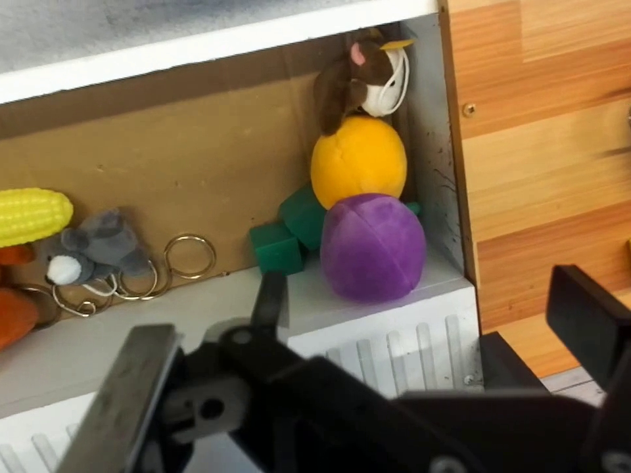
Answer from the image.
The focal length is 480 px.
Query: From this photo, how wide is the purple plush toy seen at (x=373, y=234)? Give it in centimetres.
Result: 6.3
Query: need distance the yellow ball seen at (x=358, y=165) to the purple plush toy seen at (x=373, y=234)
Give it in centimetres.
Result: 5.1
